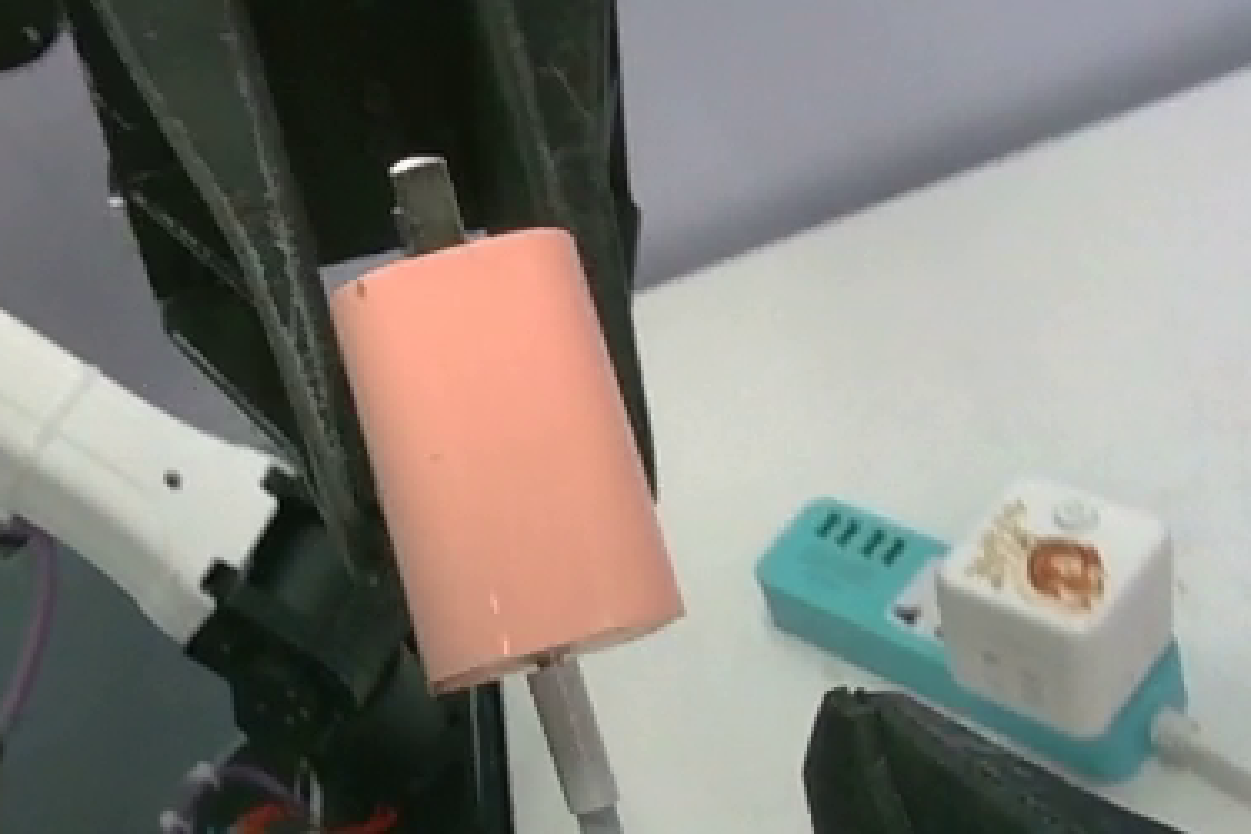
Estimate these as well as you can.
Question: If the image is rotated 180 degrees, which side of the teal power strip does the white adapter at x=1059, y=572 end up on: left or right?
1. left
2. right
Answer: 1

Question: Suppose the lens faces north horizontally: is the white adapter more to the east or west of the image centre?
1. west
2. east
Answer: 2

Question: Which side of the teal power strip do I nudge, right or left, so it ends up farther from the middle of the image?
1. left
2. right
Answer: 1

